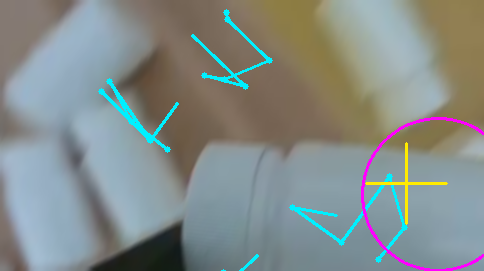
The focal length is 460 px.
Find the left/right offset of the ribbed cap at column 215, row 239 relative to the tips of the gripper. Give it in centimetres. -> left: 2.7 centimeters
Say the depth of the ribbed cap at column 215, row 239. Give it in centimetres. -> about 9.2 centimeters
